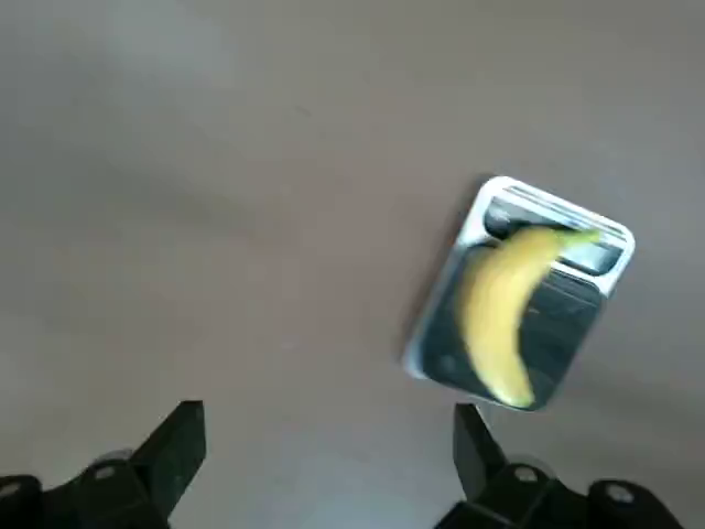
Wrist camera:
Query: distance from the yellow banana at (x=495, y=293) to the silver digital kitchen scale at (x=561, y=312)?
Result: Best guess: 8.2 centimeters.
